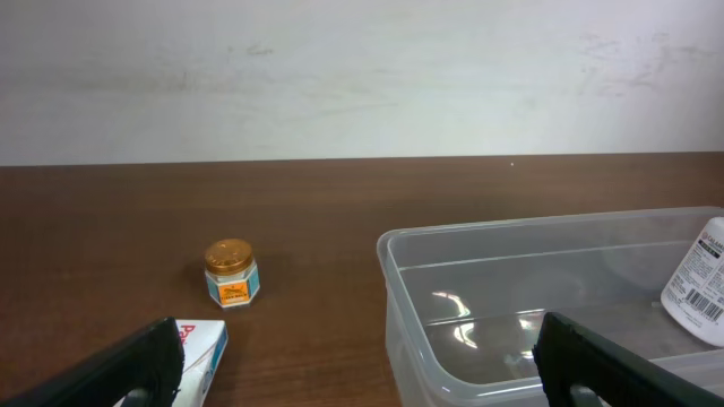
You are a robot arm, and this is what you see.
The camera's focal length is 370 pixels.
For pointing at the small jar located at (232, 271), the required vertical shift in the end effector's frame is down.
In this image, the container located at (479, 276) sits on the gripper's right.
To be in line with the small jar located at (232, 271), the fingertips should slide 11 cm left.
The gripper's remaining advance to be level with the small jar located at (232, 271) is 18 cm.
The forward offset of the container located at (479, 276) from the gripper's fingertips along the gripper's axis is 17 cm.
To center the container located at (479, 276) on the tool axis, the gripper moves 9 cm right and 11 cm down.
